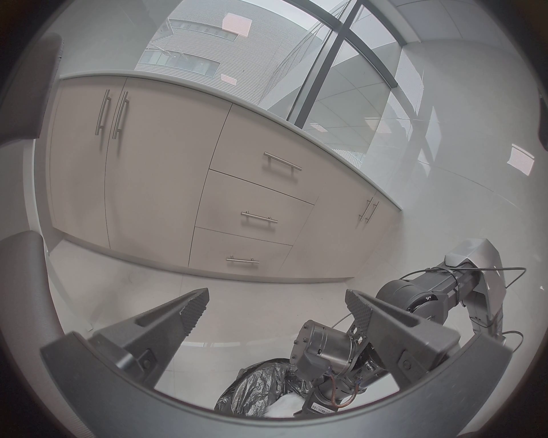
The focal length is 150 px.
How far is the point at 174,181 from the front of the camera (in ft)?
1.404

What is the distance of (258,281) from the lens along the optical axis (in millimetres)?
861

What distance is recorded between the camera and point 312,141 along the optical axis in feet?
1.649

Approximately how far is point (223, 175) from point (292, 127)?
0.949 ft

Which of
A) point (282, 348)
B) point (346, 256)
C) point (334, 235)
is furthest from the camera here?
point (346, 256)

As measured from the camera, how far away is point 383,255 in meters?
0.969

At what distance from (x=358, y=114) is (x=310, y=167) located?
1.083 m

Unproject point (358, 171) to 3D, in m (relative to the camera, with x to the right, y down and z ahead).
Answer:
(0.403, -0.227, 0.625)

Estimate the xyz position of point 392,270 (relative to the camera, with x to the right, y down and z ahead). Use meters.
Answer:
(0.870, 0.380, 0.873)

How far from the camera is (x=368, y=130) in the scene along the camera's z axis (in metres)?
1.156

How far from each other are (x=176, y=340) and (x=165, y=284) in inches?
28.97

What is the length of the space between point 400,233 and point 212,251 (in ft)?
4.035

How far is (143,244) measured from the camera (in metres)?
0.479

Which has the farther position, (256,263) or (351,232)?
(351,232)

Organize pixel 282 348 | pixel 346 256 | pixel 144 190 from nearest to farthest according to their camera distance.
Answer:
pixel 144 190, pixel 282 348, pixel 346 256

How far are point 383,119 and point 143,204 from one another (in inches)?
77.56

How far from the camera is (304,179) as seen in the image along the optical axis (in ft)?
1.872

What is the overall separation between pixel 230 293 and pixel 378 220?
1016 mm

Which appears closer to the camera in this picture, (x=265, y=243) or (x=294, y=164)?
(x=294, y=164)

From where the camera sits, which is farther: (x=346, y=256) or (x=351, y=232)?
(x=346, y=256)

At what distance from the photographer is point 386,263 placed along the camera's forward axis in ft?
3.040

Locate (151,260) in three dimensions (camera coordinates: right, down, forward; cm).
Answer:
(-53.7, 18.1, 52.2)

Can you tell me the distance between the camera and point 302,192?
596 mm
